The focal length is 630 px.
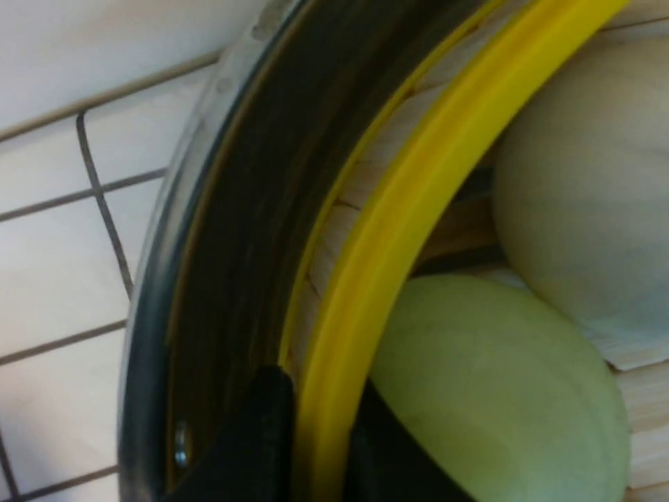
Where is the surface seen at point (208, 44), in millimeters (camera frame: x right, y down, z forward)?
(-34, -55, 168)

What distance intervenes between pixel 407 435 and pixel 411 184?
0.035m

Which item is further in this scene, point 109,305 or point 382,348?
point 109,305

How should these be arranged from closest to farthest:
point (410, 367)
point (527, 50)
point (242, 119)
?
point (527, 50)
point (410, 367)
point (242, 119)

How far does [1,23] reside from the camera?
0.521 ft

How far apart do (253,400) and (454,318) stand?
3.8cm

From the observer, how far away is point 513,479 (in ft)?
0.346

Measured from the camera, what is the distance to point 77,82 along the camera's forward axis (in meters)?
0.161

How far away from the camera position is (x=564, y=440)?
0.110 m

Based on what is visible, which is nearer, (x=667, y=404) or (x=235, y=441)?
(x=235, y=441)

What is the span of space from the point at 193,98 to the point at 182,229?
0.045 metres

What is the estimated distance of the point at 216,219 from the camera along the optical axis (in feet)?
0.459

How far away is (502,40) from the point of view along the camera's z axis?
3.19 inches

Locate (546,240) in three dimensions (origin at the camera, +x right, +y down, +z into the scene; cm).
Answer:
(3.9, -0.2, 11.8)

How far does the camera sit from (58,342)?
0.159 meters

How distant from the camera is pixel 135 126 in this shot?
16.3 cm

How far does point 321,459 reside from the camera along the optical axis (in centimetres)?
8.7

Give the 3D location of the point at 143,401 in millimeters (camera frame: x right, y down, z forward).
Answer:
(-43, 34, 141)

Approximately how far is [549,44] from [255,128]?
0.236 ft

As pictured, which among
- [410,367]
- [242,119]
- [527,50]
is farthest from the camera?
[242,119]

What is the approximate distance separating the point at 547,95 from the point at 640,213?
0.084 ft

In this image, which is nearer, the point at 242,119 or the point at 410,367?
the point at 410,367

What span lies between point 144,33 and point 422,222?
11.6 centimetres
